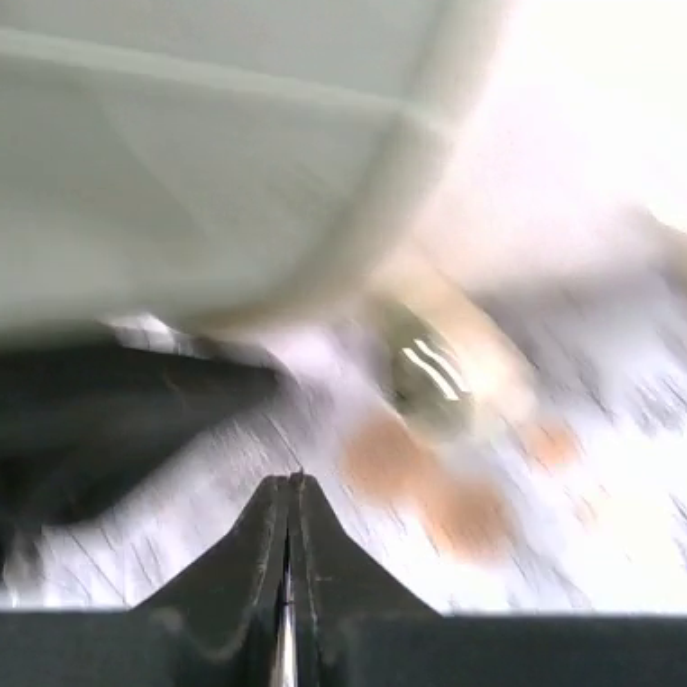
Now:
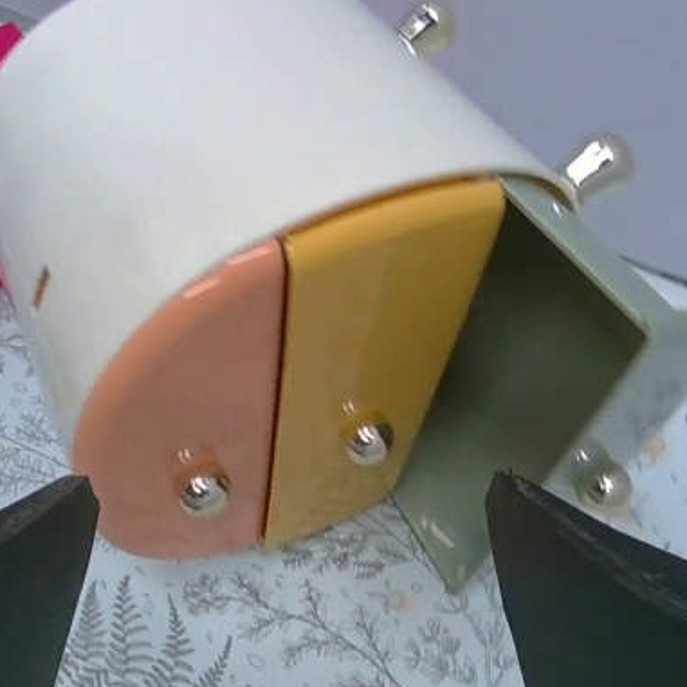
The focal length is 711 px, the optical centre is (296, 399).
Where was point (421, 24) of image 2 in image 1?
out of view
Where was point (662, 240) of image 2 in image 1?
out of view
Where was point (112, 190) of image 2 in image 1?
out of view
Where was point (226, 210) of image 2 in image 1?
out of view
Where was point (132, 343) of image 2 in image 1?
out of view
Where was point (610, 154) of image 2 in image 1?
out of view
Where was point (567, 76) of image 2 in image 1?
out of view
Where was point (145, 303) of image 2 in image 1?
out of view
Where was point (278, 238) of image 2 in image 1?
out of view
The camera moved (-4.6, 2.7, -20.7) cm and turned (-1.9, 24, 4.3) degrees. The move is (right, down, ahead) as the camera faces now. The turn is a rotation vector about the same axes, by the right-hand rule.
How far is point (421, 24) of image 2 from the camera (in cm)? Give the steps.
Match in image 1: out of view, so can't triangulate
Estimated depth ≈ 35.0 cm
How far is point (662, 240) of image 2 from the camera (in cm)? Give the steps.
Match in image 1: out of view, so can't triangulate
Estimated depth ≈ 46.1 cm
